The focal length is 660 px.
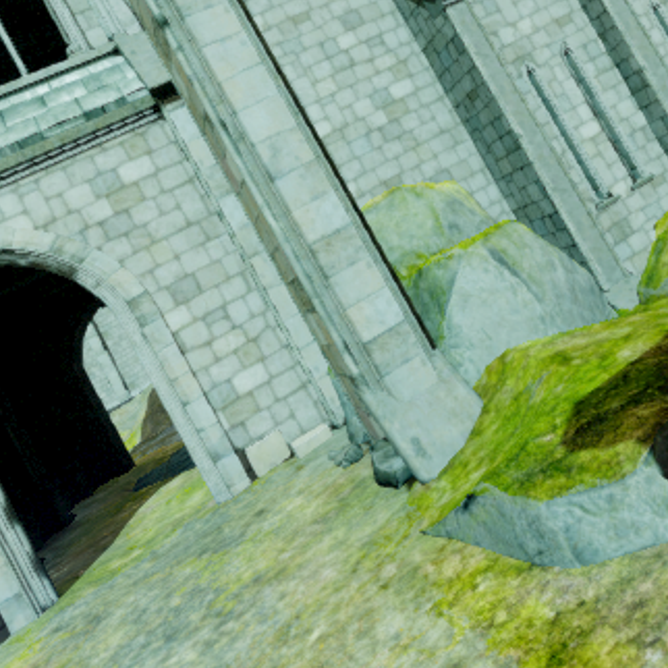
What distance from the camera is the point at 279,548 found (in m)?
6.95

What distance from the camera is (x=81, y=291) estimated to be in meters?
20.6

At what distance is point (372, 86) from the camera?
12270mm

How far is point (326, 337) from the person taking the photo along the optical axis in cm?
742

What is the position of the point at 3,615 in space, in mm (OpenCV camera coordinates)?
(-4291, 3527, 9752)

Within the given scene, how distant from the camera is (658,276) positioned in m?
7.30

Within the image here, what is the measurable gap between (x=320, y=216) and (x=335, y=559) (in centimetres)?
299

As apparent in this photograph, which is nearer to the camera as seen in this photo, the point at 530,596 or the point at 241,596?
the point at 530,596

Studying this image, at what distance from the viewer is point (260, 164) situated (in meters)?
6.31

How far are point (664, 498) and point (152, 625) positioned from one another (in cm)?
515

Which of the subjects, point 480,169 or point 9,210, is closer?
point 9,210

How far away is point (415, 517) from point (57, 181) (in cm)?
739

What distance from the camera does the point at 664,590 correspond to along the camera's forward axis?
10.9ft

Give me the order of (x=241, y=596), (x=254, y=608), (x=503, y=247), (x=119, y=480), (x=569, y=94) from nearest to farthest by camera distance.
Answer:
(x=254, y=608) < (x=241, y=596) < (x=503, y=247) < (x=569, y=94) < (x=119, y=480)

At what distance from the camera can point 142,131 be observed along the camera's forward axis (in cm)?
1014

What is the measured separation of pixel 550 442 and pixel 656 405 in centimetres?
68

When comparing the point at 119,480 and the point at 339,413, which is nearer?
the point at 339,413

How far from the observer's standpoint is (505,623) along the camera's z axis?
383 centimetres

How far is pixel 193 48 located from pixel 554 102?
320 inches

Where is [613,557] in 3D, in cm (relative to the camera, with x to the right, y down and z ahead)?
(151, 116, 376)

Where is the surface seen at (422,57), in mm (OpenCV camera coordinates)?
(1768, -5580, 12470)

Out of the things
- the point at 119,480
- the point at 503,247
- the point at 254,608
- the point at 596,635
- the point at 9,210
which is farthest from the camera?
the point at 119,480

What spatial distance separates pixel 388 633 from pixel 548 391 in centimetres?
212
